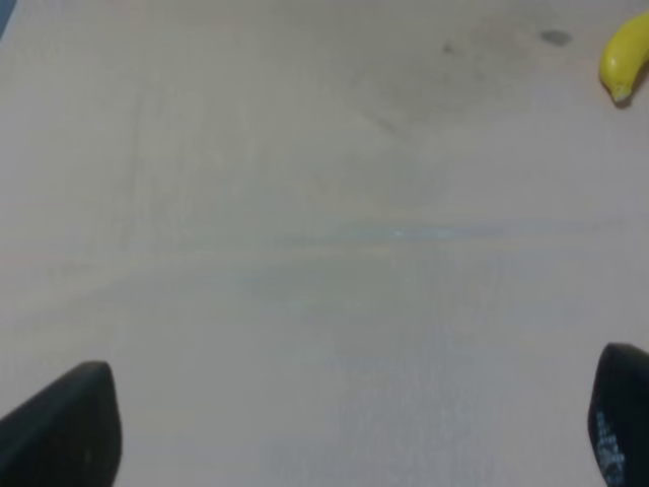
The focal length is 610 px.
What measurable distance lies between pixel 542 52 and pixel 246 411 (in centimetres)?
35.4

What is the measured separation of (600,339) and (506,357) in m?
0.057

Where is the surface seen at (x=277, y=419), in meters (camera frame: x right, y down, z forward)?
(-0.025, 0.096, 0.331)

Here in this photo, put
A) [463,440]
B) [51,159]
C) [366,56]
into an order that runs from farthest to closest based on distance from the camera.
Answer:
[366,56] → [51,159] → [463,440]

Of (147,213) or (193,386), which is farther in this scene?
(147,213)

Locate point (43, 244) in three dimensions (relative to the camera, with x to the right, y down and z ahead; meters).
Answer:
(-0.174, 0.003, 0.387)

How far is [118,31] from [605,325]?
1.349ft

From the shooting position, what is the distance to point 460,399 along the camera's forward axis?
33.9 cm

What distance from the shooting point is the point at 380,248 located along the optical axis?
38.9 cm

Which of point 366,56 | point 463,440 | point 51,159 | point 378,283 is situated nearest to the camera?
point 463,440

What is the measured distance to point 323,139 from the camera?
1.432 feet

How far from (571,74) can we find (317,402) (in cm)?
31.8

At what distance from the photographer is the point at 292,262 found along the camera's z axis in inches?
15.08

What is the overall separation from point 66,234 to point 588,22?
1.412 feet

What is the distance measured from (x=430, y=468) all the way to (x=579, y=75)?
31.9 centimetres

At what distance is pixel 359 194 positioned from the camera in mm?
411

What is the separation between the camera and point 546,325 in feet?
1.193

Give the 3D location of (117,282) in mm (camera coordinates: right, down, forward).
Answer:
(-124, 26, 374)

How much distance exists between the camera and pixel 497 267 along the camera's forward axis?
384mm

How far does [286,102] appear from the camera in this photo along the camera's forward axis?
0.455 m

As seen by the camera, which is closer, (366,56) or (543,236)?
(543,236)

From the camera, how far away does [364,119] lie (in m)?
0.447

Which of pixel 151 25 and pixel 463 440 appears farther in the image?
pixel 151 25
